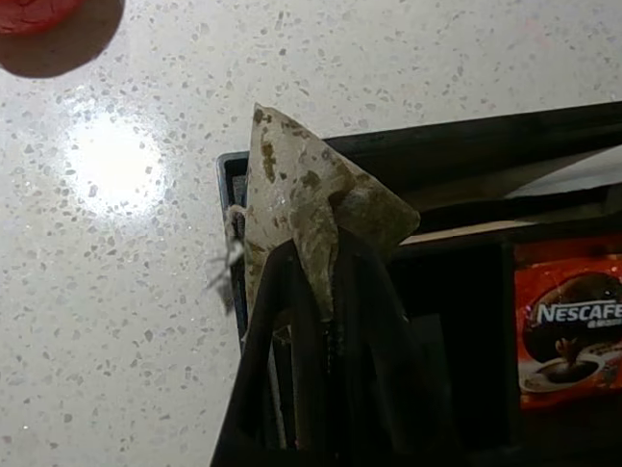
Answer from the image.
**Question:** How far apart, point to point, are the grey-beige tea bag near (306, 174) and the red sachet near (580, 324)?
**Answer:** 17.4 cm

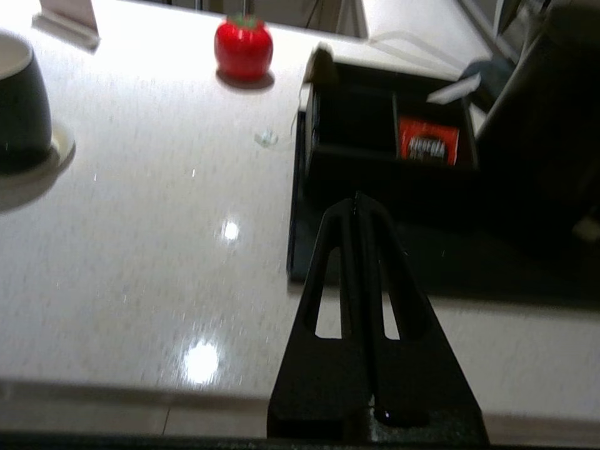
**Question:** How far apart, point to point, are the kettle near (583, 112) and the spot at pixel (484, 282)?
**Answer:** 15.9 cm

